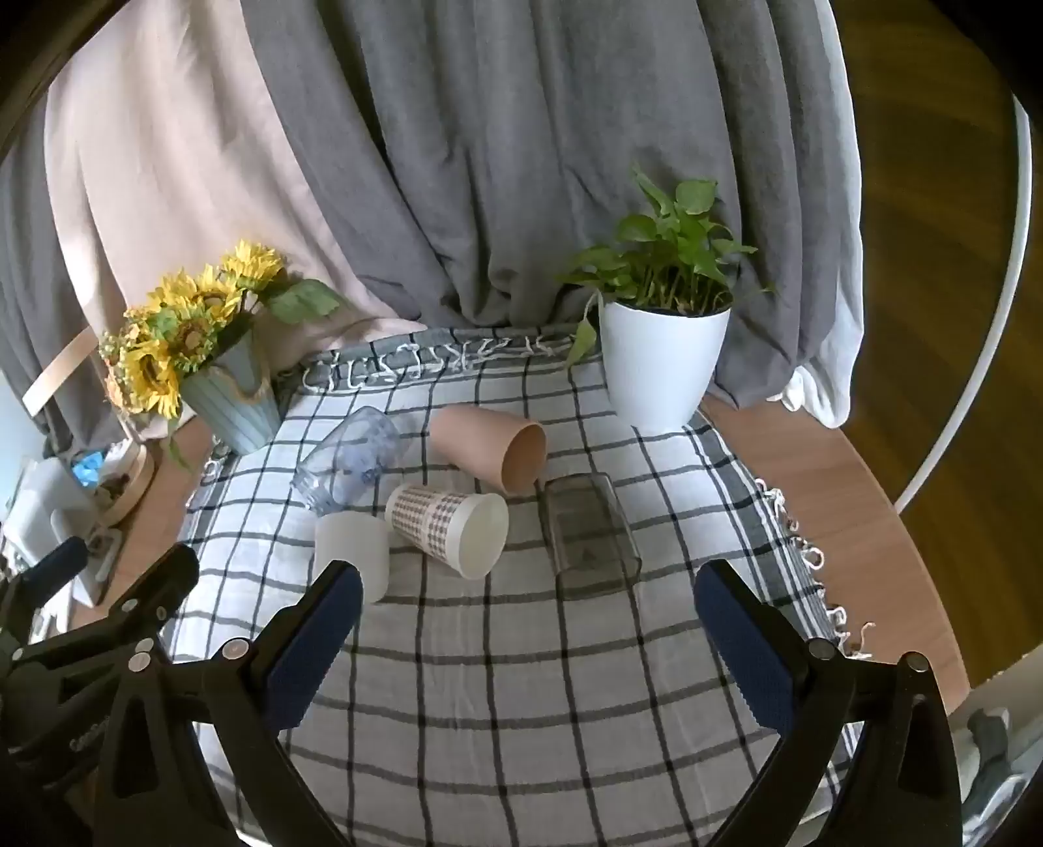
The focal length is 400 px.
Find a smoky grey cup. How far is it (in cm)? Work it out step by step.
Location: (590, 535)
Edge pixels: (545, 545), (628, 524)
Size in pixels = √((628 − 545)² + (545 − 524)²) = 86 px
Actual size ≈ 7.7 cm
Depth = focal length × actual size / size in pixels = 400 × 7.7 / 86 = 35.8 cm
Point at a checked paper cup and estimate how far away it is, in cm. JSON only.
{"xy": [450, 525], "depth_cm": 29.5}
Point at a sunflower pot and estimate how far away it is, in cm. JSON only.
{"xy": [235, 398], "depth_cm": 40.9}
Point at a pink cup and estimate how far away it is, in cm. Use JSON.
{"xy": [489, 453], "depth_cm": 35.4}
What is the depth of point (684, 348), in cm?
34.5
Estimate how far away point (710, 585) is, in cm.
9.1
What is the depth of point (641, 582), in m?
0.312
